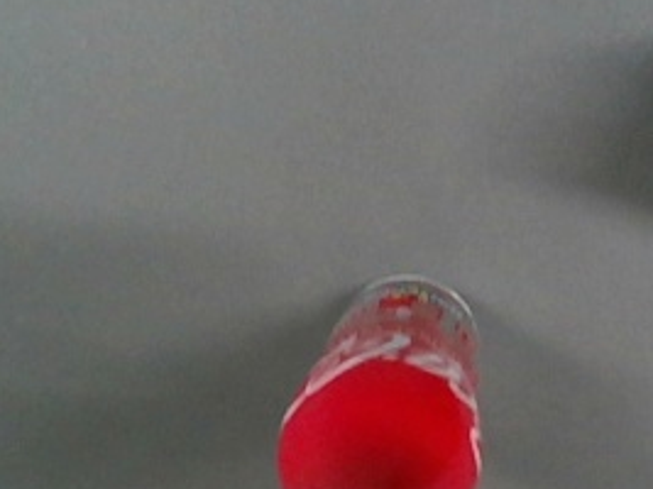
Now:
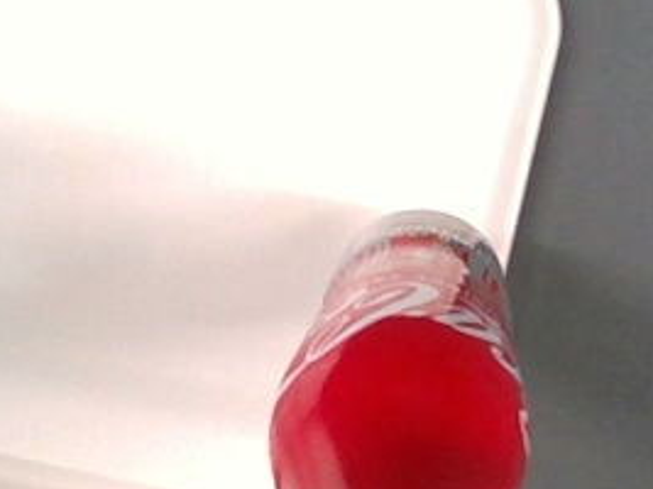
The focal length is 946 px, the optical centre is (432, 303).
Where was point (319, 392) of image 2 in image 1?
moved
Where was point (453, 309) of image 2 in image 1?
moved
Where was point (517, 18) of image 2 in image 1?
out of view
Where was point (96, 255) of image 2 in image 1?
out of view
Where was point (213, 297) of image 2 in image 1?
out of view
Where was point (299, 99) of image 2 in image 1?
out of view
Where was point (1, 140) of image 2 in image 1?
out of view
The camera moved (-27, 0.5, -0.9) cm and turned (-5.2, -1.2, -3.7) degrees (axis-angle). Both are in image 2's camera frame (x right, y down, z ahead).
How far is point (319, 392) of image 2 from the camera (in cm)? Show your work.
Match in image 1: it moved, so can't triangulate
Estimated depth ≈ 17.6 cm
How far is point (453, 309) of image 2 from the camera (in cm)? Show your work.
Match in image 1: it moved, so can't triangulate
Estimated depth ≈ 20.4 cm
